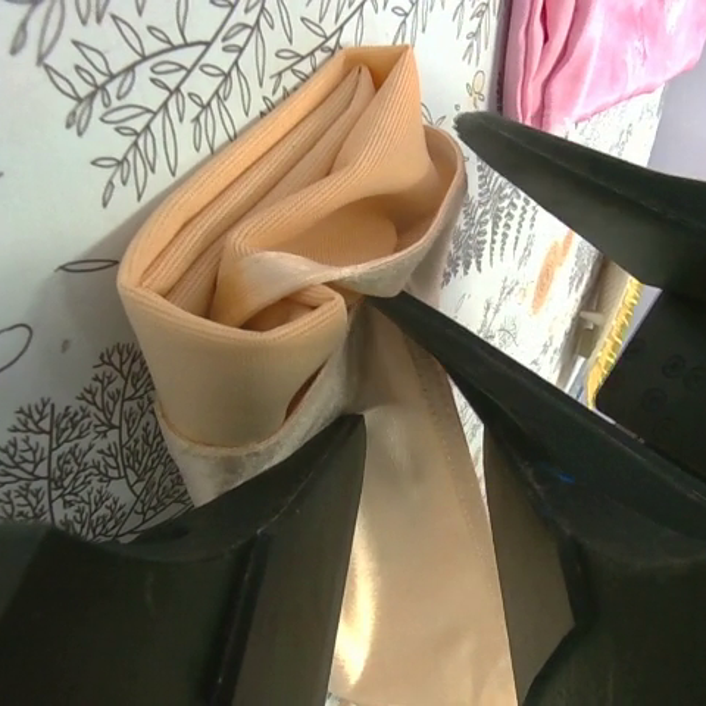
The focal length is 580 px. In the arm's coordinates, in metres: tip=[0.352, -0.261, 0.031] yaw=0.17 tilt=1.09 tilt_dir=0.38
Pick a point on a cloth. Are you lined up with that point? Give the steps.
Cloth: at (331, 206)
Going straight down, the gripper lands at: (416, 427)
Error right in the image ≈ -0.019 m
Error up in the image ≈ 0.067 m
Image right, in the arm's axes = (cos(yaw), sin(yaw)) = (cos(0.17), sin(0.17)) = (0.986, 0.169)
Image up, in the arm's axes = (-sin(yaw), cos(yaw)) = (-0.169, 0.986)
Move = error right * image right + error up * image up = -0.019 * (0.986, 0.169) + 0.067 * (-0.169, 0.986) = (-0.030, 0.063) m
New position = tip + move = (0.352, -0.261) + (-0.030, 0.063) = (0.322, -0.198) m
Distance to move = sqrt((-0.030)^2 + 0.063^2) = 0.070 m
Lined up (within 0.02 m)? 0.070 >= 0.02, so no
